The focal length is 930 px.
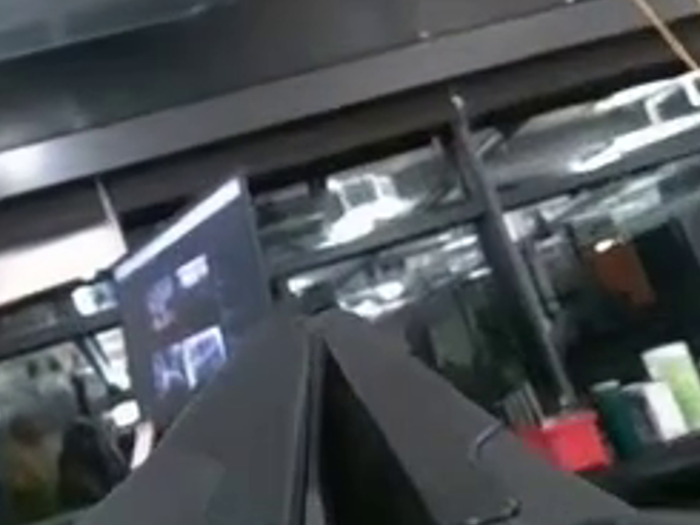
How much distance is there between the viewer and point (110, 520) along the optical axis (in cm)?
6.0

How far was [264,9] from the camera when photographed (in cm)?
390.5

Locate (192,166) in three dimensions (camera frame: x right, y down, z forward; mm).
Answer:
(-668, -404, 3821)

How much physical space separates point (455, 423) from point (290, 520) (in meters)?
0.019

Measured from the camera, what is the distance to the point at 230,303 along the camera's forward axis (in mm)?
1372

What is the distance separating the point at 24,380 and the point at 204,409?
12.942 ft

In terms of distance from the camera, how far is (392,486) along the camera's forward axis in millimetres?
72

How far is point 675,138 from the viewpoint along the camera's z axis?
409.6 cm

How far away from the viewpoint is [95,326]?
3822mm

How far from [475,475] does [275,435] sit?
1.6cm

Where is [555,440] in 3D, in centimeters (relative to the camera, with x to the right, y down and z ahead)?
(50.9, 44.9, 249.4)

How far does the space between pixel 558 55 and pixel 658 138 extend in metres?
0.542

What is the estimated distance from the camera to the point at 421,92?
3949mm

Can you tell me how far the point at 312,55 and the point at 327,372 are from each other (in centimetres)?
391.6

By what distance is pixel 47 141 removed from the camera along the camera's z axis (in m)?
3.663

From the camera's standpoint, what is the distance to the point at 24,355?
3.769 meters

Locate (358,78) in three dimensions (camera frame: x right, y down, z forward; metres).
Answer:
(0.024, -0.774, 3.865)

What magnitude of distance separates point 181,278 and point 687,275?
2962mm
